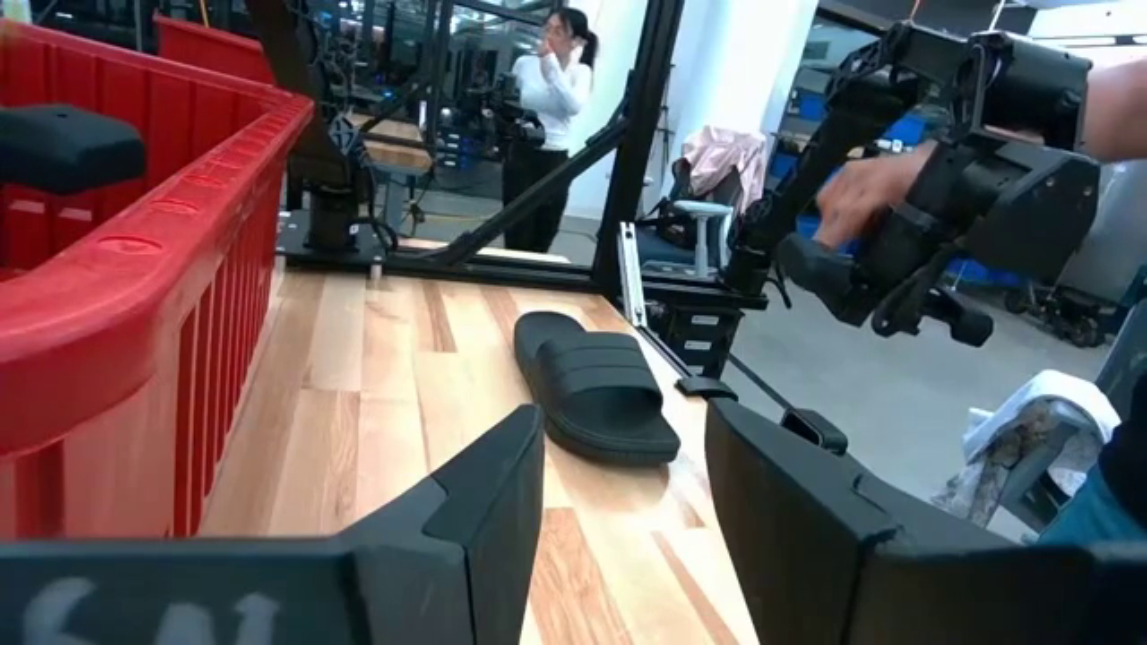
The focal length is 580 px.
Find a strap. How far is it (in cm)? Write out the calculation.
Location: (586, 361)
Opposite edges: (536, 367), (649, 371)
Size in the image = √((649 − 536)² + (371 − 367)²) = 113 px
Actual size ≈ 9.5 cm
Distance = focal length × actual size ÷ size in the image = 580 × 9.5 ÷ 113 = 48.8 cm
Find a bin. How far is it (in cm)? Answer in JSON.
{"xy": [137, 260], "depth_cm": 9.6}
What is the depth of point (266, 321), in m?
0.549
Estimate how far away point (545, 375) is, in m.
0.482
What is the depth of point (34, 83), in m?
0.463
